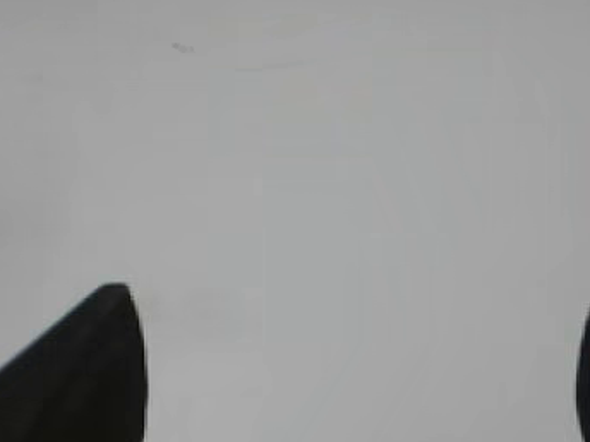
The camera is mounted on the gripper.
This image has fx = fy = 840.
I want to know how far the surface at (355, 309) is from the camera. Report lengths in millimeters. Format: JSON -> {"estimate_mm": 352}
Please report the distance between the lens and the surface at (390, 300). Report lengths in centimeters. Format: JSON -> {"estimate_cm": 35.3}
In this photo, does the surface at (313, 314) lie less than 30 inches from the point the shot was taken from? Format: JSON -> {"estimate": true}
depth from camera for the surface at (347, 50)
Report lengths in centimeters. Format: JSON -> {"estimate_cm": 43.9}
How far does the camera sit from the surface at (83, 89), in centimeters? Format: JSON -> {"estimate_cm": 43.8}
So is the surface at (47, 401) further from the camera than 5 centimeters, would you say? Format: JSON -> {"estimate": true}
